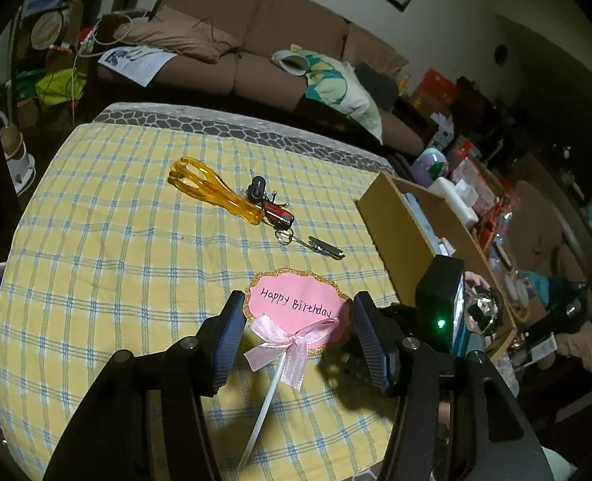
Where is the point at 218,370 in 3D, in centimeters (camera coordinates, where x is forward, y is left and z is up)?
(7.3, 2.7, -4.6)

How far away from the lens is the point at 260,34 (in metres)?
0.995

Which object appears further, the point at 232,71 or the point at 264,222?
the point at 232,71

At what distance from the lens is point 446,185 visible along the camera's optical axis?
0.579 metres

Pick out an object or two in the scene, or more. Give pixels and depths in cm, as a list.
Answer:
- tabletop [106, 257]: 18.9 cm

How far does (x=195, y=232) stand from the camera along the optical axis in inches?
10.21

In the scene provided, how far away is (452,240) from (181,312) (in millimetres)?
525

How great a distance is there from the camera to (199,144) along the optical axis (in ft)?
1.166

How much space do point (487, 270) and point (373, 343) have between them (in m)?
0.464

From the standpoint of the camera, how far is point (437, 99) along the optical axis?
1.616 metres

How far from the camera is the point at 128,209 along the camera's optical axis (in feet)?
0.764

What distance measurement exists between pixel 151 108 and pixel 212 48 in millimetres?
563

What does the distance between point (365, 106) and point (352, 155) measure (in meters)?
0.520

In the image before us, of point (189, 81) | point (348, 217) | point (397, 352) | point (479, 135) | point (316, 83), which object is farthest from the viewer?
point (479, 135)

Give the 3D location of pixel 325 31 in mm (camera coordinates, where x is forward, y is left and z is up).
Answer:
(1081, -181, 1313)

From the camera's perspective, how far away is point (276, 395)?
0.188 metres

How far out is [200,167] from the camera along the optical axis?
0.288 m

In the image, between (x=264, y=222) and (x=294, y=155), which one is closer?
(x=264, y=222)
